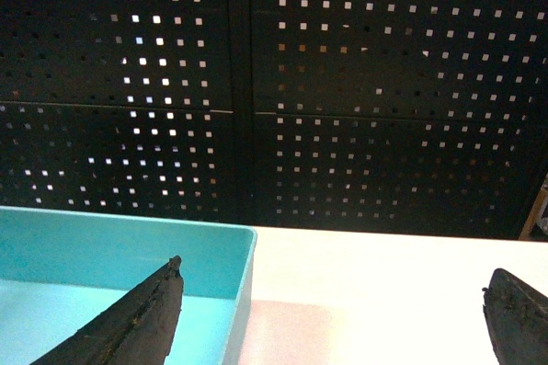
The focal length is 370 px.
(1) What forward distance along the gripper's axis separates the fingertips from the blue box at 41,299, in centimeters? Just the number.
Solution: 20.9
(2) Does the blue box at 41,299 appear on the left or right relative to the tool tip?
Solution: left
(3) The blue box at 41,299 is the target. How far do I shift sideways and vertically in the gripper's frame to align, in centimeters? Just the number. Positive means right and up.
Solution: [-29.6, -23.3]
